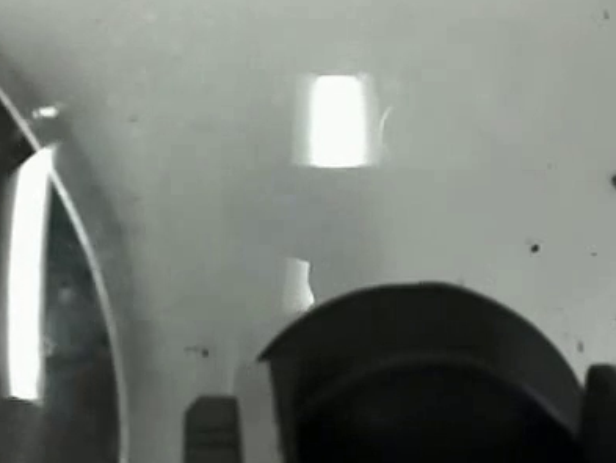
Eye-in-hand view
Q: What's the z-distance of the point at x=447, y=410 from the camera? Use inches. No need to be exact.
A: Approximately 6 inches
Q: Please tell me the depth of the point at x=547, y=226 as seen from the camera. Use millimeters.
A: Approximately 364 millimeters
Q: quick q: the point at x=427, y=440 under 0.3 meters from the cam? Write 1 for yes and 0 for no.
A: 1
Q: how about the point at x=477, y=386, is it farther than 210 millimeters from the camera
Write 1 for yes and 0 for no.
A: 0
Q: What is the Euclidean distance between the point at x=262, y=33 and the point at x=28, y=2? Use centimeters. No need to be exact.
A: Approximately 7 centimeters
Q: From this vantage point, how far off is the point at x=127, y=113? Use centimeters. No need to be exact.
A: Approximately 35 centimeters
